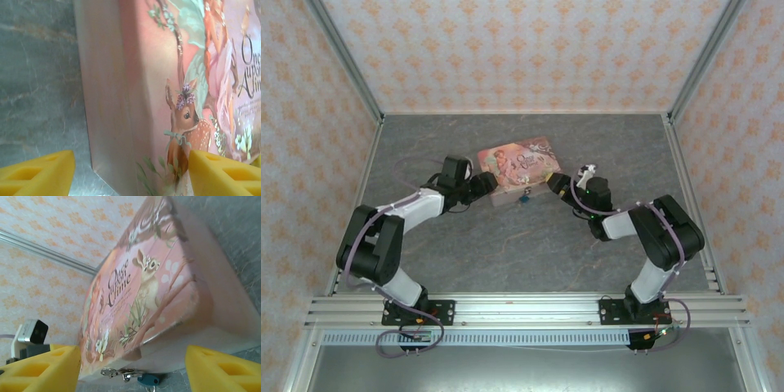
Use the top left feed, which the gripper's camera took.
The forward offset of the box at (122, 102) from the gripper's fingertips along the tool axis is 0.9 cm.
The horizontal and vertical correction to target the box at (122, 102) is 0.5 cm left and 3.2 cm up.
